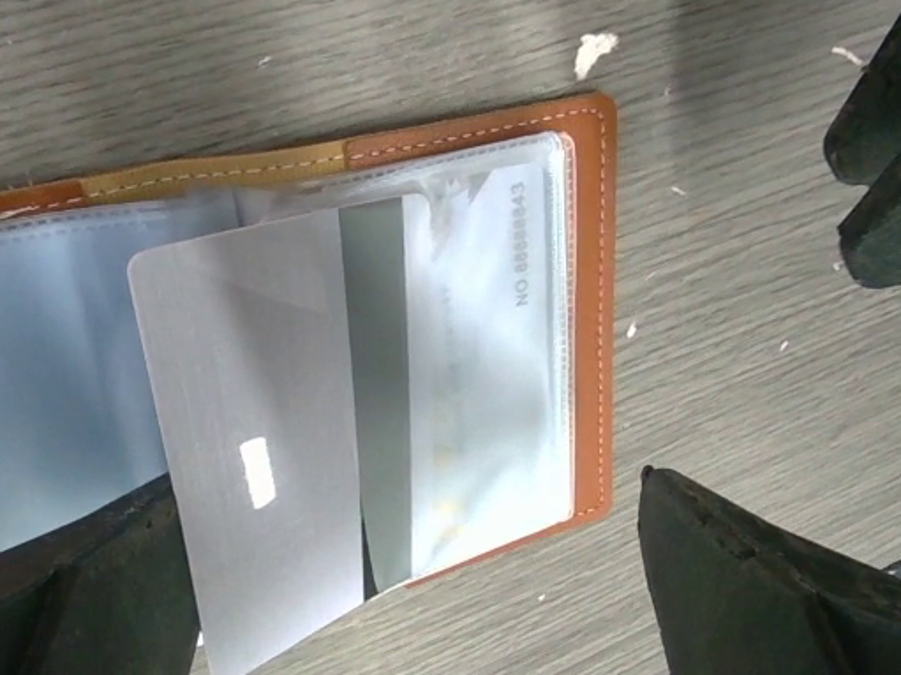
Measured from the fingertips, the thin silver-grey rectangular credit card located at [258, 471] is 0.034 m away.
